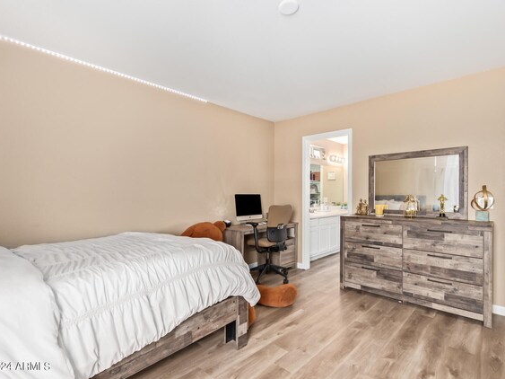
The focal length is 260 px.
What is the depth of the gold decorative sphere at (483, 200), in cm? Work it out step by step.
Edges: (486, 185), (476, 220)
Actual size ≈ 38.6 cm
Size in pixels = √((486 - 476)² + (220 - 185)²) = 36 px
Distance from the camera = focal length × actual size / size in pixels = 260 × 38.6 / 36 = 278.8 cm
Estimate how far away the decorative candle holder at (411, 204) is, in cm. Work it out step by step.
Edges: (410, 194), (410, 217)
Actual size ≈ 28.2 cm
Size in pixels = 217 - 194 = 23 px
Distance from the camera = focal length × actual size / size in pixels = 260 × 28.2 / 23 = 318.8 cm
